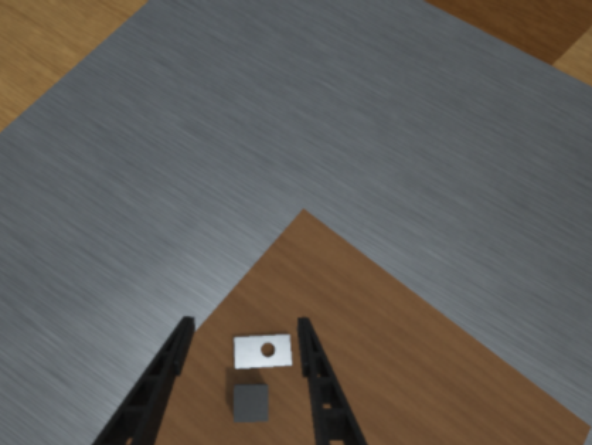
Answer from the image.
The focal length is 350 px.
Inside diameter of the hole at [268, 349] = 1.8 centimetres
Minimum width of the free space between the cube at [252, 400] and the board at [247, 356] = 1.7 centimetres
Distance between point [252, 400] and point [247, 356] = 5.3 centimetres
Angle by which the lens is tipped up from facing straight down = 25 degrees
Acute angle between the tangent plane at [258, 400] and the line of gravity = 90 degrees
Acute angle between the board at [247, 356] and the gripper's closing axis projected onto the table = 4 degrees
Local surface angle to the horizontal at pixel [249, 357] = 0 degrees
